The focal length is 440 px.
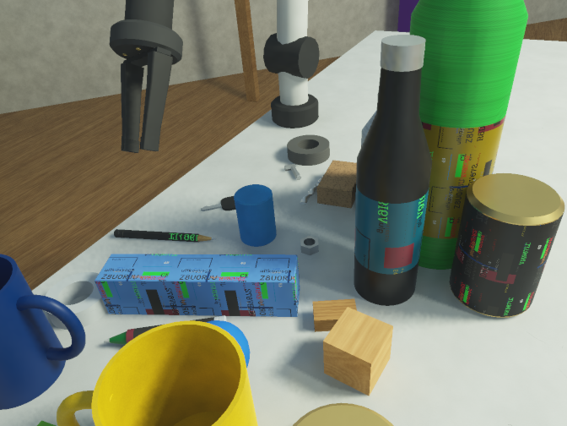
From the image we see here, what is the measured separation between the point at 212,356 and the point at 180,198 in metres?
0.33

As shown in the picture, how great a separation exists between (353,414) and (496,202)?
0.20 m

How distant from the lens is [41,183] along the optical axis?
6.442ft

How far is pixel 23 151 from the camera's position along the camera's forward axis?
7.372ft

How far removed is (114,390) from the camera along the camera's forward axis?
0.869 ft

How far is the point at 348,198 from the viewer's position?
0.54 m

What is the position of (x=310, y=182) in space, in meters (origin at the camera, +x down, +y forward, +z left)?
(-0.041, 0.602, -0.037)

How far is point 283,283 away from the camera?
38.6 centimetres

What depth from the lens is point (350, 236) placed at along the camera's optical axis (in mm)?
501

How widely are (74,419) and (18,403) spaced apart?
0.383ft

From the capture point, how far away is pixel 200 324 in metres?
0.28

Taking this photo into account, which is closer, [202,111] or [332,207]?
[332,207]

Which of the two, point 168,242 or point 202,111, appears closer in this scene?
point 168,242

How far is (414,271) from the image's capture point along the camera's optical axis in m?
0.40

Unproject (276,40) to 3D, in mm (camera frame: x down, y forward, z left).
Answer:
(-270, 699, 10)

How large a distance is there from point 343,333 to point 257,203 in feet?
0.58

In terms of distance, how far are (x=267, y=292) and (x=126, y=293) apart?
0.426 ft

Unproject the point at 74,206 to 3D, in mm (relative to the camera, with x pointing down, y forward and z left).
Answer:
(-25, 1791, 823)

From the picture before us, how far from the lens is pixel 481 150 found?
1.217 feet

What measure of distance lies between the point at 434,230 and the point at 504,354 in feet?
0.40
